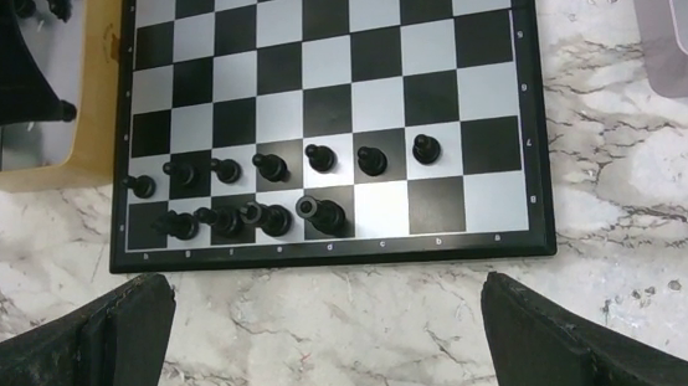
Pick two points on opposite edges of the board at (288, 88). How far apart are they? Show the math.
Real size ≈ 27.8 cm
Opposite edges: (119, 95), (541, 79)
Apparent size = sqrt((541 - 119)^2 + (95 - 79)^2) = 422 px
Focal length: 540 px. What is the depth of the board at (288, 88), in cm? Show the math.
Depth = focal length * real size / apparent size = 540 * 27.8 / 422 = 35.6 cm
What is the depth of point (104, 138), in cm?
36.8
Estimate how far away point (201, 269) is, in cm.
34.3
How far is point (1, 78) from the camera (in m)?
0.32
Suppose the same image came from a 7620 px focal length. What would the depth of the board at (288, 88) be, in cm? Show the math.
Depth = focal length * real size / apparent size = 7620 * 27.8 / 422 = 502.0 cm
